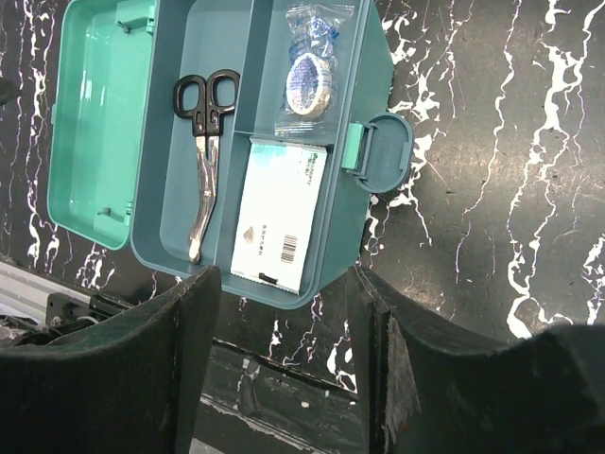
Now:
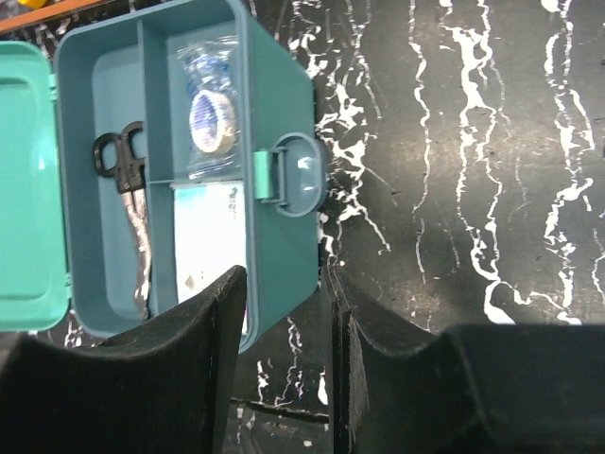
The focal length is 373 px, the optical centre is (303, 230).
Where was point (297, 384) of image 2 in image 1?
[309, 349]
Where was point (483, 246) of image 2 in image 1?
[522, 261]
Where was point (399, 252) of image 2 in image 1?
[439, 248]
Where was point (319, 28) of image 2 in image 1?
[415, 15]
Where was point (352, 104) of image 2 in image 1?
[430, 97]
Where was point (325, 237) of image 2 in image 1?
[371, 219]
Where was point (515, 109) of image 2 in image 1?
[589, 139]
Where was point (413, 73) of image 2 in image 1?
[499, 81]
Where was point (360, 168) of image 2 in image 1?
[422, 161]
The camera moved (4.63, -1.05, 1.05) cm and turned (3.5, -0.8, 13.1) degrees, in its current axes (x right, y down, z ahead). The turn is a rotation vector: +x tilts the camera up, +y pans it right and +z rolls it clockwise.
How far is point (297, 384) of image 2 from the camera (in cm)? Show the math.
In image 1: (309, 349)
Lens distortion: small
Corrected for the turn = (309, 349) rotated by (-3.5, 0.8, -13.1) degrees = (344, 369)
Disparity in x = 344 - 297 = 47 px
Pixels from centre = 344 - 303 = 41 px
Depth = (focal length · move right - pixels from centre · move ahead) / disparity = (373 · 4.63 - 41 · 1.05) / 47 = (1726.99 - 43.05) / 47 = 1683.94 / 47 = 35.8 cm
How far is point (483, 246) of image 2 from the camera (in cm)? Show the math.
In image 1: (522, 261)
Lens distortion: small
Corrected for the turn = (522, 261) rotated by (-3.5, 0.8, -13.1) degrees = (534, 232)
Disparity in x = 534 - 483 = 51 px
Pixels from centre = 534 - 303 = 231 px
Depth = (focal length · move right - pixels from centre · move ahead) / disparity = (373 · 4.63 - 231 · 1.05) / 51 = (1726.99 - 242.55) / 51 = 1484.44 / 51 = 29.1 cm
